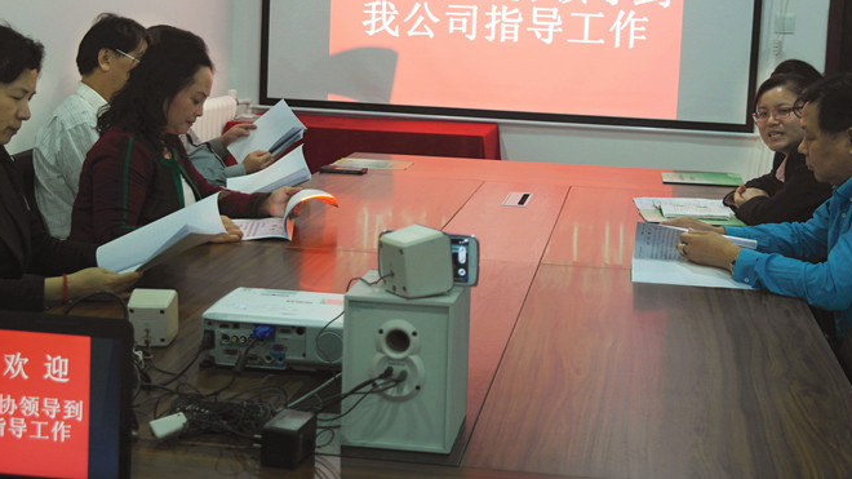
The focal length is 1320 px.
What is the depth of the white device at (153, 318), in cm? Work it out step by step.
Edge pixels: (153, 289), (153, 348)
Physical size ≈ 10.6 cm
Size in pixels = 348 - 289 = 59 px
Depth = focal length × physical size / size in pixels = 1320 × 10.6 / 59 = 237.2 cm
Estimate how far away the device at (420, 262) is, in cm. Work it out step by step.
Edge pixels: (378, 262), (453, 262)
Physical size ≈ 10.7 cm
Size in pixels = 453 - 378 = 75 px
Depth = focal length × physical size / size in pixels = 1320 × 10.7 / 75 = 188.3 cm
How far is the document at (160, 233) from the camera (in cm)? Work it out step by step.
Edge pixels: (99, 267), (220, 211)
Physical size ≈ 27.4 cm
Size in pixels = √((220 - 99)² + (267 - 211)²) = 133 px
Depth = focal length × physical size / size in pixels = 1320 × 27.4 / 133 = 271.9 cm
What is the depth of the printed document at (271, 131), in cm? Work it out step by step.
Edge pixels: (237, 161), (296, 115)
Physical size ≈ 24.9 cm
Size in pixels = √((296 - 237)² + (161 - 115)²) = 75 px
Depth = focal length × physical size / size in pixels = 1320 × 24.9 / 75 = 438.2 cm
